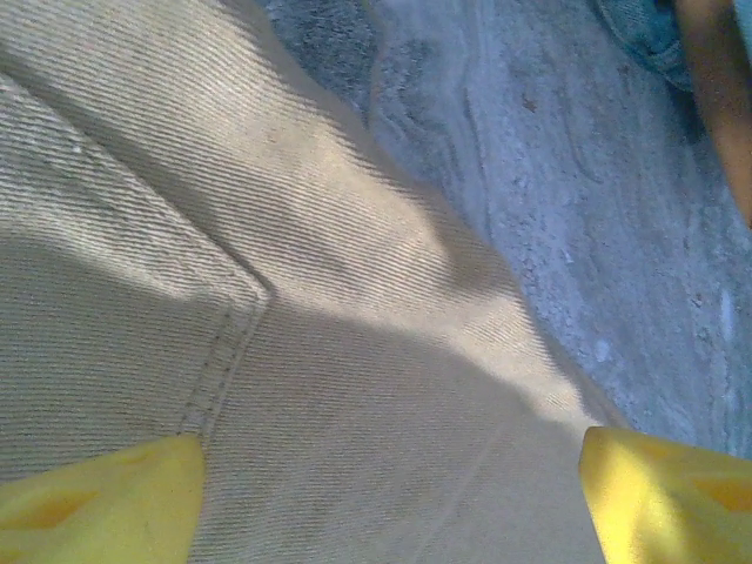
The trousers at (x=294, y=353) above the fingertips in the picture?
yes
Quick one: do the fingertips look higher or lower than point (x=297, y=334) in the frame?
lower
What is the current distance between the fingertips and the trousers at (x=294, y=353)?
5.9 centimeters
